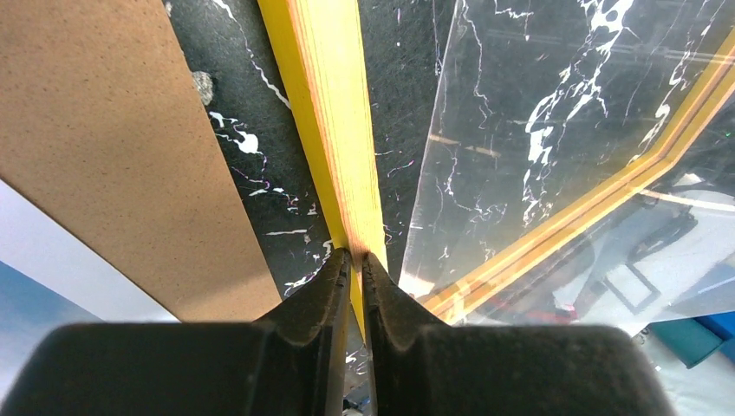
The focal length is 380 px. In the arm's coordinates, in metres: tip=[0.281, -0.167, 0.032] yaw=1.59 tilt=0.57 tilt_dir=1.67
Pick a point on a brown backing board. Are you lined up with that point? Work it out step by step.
Brown backing board: pixel (113, 160)
Where the gripper would land: (337, 234)
Error right in the picture ≈ -0.058 m
Error up in the picture ≈ 0.067 m
Picture right, in the arm's axes = (cos(yaw), sin(yaw)) = (cos(1.59), sin(1.59)) = (-0.019, 1.000)
Picture up, in the arm's axes = (-sin(yaw), cos(yaw)) = (-1.000, -0.019)
Move = error right × picture right + error up × picture up = -0.058 × (-0.019, 1.000) + 0.067 × (-1.000, -0.019) = (-0.066, -0.059) m
Goal = tip + move = (0.281, -0.167) + (-0.066, -0.059) = (0.215, -0.226) m
Distance to move = √((-0.066)² + (-0.059)²) = 0.089 m
Lined up (within 0.02 m)? 0.089 ≥ 0.02, so no
